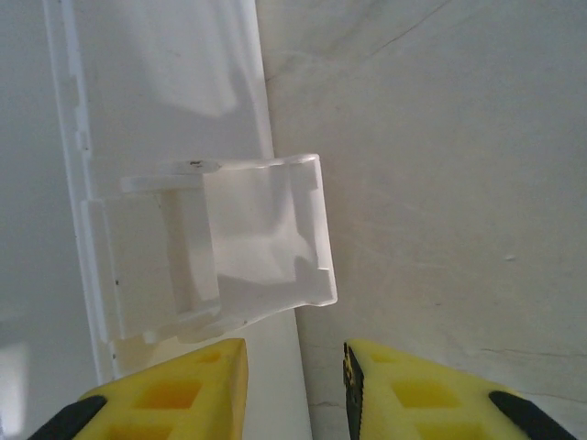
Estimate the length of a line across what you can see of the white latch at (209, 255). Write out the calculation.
Physical size ≈ 4.7 cm
Edges: (197, 160), (220, 333)
Size in pixels = sqrt((220 - 197)^2 + (333 - 160)^2) = 175 px
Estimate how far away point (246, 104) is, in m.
0.131
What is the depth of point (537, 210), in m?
0.084
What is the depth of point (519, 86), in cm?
8.3
